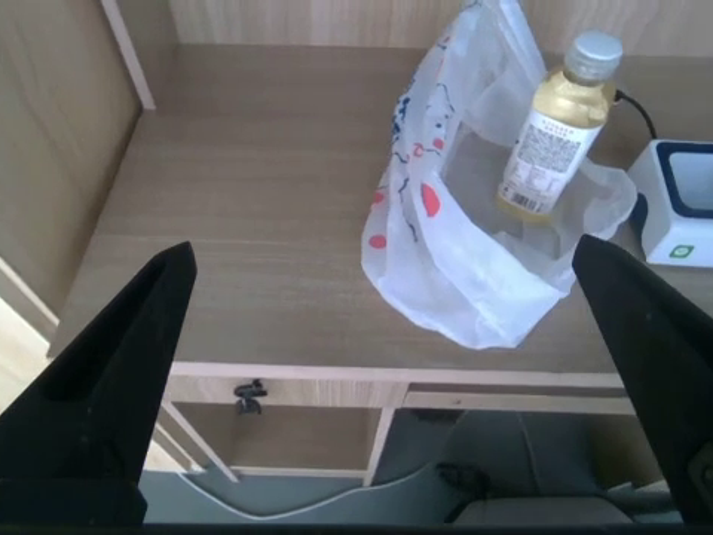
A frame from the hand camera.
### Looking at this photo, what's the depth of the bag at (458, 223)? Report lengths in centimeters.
Looking through the camera, the bag at (458, 223) is about 37.5 cm away.

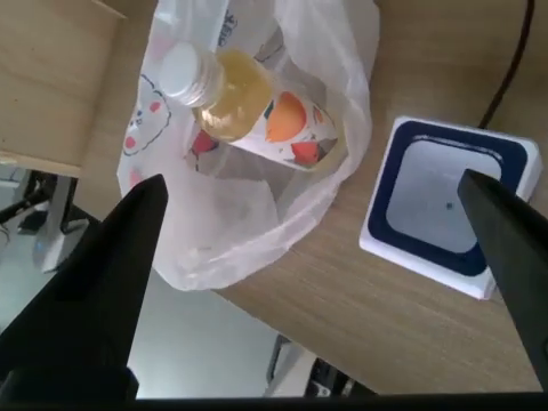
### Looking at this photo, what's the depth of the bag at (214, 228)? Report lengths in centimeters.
Looking through the camera, the bag at (214, 228) is about 40.2 cm away.

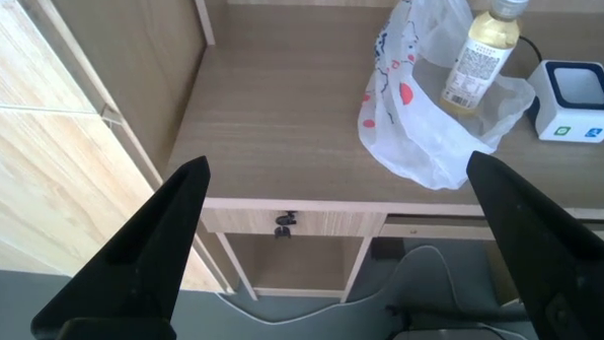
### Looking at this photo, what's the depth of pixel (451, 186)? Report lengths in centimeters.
Looking through the camera, pixel (451, 186) is about 42.8 cm away.

